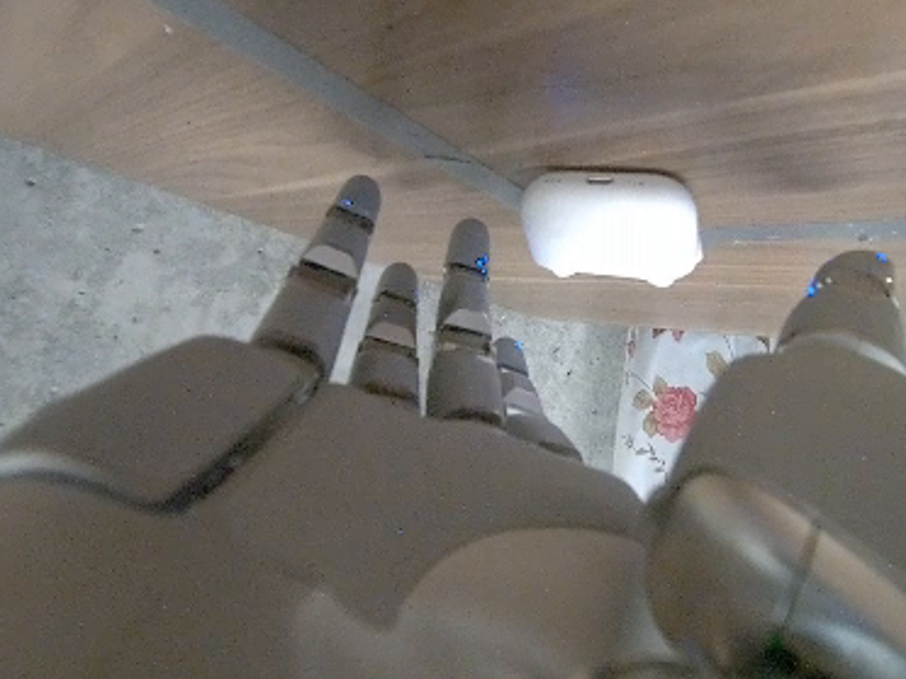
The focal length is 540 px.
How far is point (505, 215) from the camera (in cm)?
24.2
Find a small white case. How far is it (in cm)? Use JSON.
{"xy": [610, 220], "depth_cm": 16.9}
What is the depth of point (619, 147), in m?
0.158
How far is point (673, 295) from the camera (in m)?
0.346
